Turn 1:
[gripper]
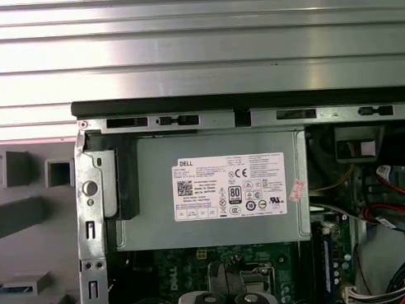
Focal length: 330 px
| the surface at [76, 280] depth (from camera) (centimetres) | 37.2 |
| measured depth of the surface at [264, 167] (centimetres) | 22.4 |
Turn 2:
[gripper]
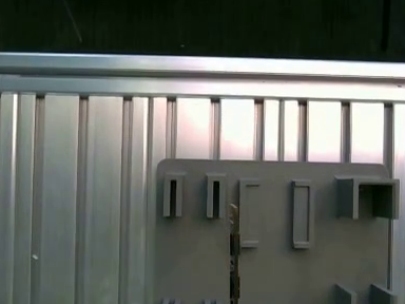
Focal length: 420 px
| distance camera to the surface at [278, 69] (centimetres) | 38.2 |
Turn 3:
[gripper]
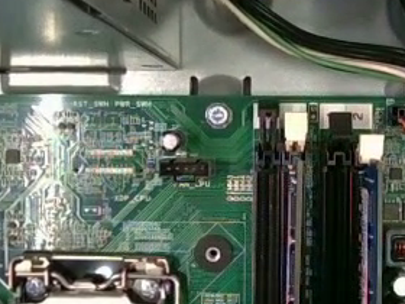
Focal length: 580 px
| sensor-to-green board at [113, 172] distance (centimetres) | 18.3 |
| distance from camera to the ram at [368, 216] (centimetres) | 15.8 |
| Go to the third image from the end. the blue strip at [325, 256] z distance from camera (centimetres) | 34.4 |
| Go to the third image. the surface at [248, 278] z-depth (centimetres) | 17.9 |
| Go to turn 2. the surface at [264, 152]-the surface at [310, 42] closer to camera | surface at [264, 152] |
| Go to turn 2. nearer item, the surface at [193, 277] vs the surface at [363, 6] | surface at [193, 277] |
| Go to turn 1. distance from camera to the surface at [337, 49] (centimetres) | 38.9 |
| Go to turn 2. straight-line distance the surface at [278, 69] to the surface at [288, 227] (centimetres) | 14.2 |
